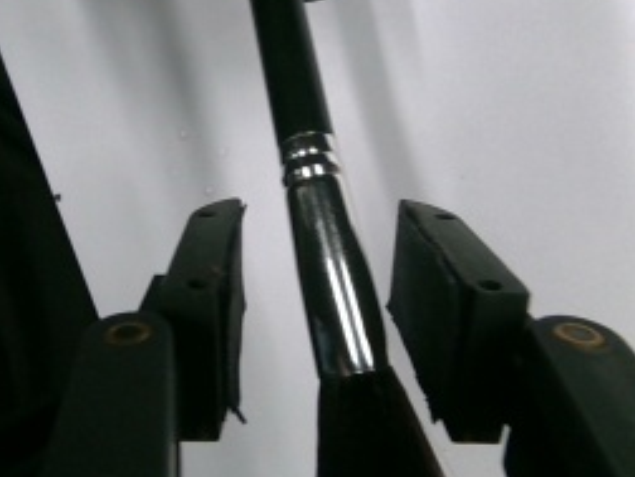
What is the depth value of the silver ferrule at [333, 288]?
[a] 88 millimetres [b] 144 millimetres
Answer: a
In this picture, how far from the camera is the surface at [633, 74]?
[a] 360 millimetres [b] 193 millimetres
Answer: b
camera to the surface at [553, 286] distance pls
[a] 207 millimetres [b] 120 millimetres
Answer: a
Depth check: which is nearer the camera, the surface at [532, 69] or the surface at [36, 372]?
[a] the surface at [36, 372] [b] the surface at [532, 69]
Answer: b
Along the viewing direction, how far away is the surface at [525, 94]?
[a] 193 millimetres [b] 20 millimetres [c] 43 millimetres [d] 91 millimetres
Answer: a
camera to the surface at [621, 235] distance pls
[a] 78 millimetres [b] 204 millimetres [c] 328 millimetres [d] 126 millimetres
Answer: b
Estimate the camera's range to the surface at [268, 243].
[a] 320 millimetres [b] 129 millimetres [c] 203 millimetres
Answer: c
